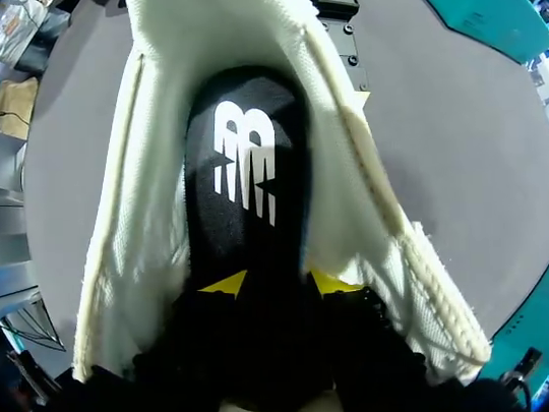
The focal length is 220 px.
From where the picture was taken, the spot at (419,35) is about 12.9 cm away.
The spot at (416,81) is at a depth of 13.0 cm.
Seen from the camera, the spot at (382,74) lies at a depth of 13.1 cm.
